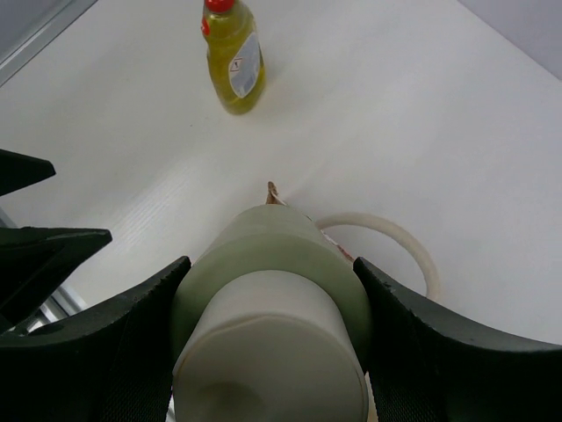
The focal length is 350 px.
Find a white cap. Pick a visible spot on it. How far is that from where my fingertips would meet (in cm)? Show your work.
Where the fingertips would meet: at (272, 260), depth ~ 14.9 cm
White cap: at (268, 355), depth ~ 7.8 cm
Ahead = object depth - fingertip depth = 7.8 - 14.9 = -7.1 cm
Right of the fingertips ~ 0.1 cm
Down from the fingertips ~ 1.2 cm
Distance = sqrt(ahead**2 + right**2 + down**2) = sqrt((-7.1)**2 + 0.1**2 + 1.2**2) = 7.2 cm
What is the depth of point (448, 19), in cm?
51.9
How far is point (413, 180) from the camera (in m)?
0.484
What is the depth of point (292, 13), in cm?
52.7
